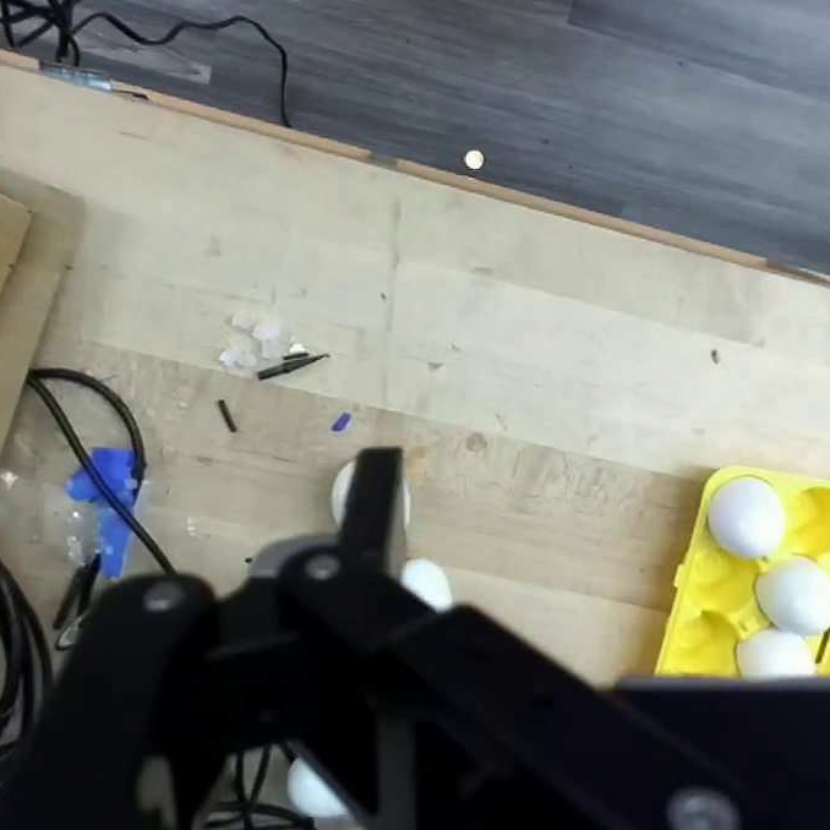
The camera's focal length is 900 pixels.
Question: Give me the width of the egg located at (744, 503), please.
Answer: 4.5 centimetres

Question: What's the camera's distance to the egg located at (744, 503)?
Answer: 52.2 centimetres

